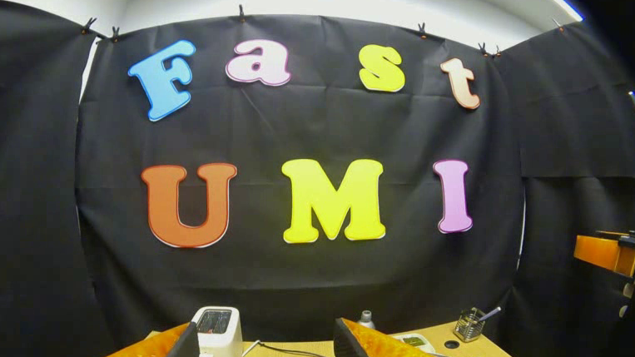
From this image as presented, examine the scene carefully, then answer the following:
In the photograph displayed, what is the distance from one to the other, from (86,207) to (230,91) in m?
0.587

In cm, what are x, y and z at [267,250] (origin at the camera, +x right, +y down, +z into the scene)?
(-13.3, 22.0, 68.8)

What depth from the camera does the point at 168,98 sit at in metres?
0.656

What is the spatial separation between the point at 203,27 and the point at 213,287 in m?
0.924

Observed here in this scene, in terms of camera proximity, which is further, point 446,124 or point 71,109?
point 446,124

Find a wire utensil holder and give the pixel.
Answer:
[471,323]

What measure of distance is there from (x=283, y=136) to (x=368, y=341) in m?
0.657

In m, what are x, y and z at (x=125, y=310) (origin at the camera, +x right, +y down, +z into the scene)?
(-0.597, 0.465, 0.577)

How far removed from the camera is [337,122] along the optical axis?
74.0cm

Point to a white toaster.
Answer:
(216, 341)

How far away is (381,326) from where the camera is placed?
71.8 cm

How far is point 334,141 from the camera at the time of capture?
0.735 meters

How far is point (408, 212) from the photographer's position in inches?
29.89

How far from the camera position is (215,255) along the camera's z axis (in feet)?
2.150

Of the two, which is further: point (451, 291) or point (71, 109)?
point (451, 291)

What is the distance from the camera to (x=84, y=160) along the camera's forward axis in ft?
1.892

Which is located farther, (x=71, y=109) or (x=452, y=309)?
(x=452, y=309)

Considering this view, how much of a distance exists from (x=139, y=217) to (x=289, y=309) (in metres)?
0.529

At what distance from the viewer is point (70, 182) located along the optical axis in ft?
1.729
